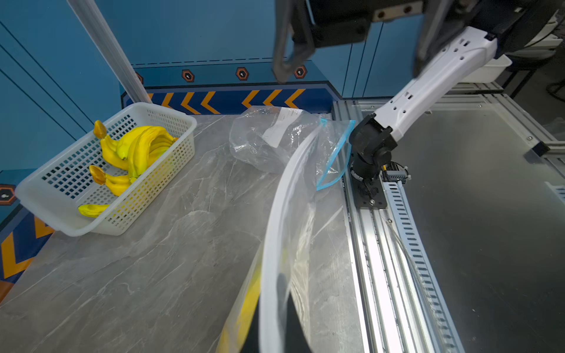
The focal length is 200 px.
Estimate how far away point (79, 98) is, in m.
0.574
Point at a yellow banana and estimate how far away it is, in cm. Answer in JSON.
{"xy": [122, 147], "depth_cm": 48.9}
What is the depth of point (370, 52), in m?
0.592
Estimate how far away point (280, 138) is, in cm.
47.8
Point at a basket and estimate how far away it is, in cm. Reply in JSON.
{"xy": [59, 188], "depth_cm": 49.5}
